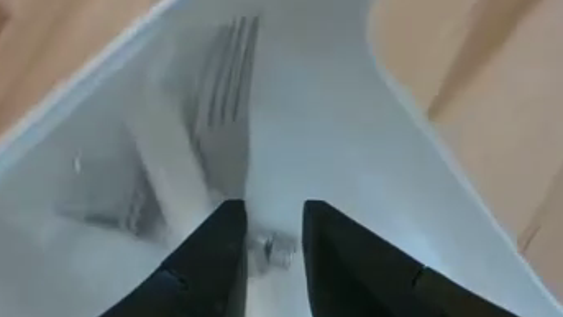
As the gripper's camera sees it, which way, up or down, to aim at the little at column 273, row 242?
down
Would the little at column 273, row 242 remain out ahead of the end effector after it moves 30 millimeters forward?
yes
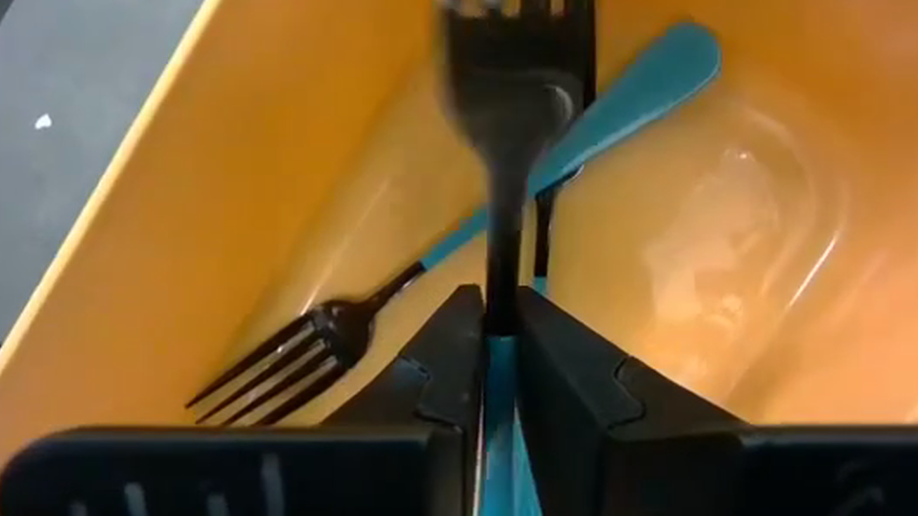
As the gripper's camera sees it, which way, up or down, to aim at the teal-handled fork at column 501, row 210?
up
